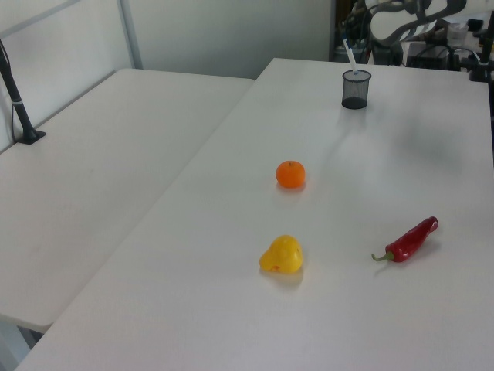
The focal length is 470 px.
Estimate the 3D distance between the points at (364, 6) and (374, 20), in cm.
16.4
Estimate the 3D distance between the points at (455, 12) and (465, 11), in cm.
1.8
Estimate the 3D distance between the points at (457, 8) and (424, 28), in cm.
17.7
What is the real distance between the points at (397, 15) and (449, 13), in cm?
12.5
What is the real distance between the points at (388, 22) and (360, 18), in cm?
21.5
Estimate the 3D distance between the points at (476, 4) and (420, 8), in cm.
11.7
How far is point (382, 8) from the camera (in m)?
1.14
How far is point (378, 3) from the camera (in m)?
1.24
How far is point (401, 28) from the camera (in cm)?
111.4
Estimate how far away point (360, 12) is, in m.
1.31
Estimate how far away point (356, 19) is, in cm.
134.2
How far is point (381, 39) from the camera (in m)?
1.17
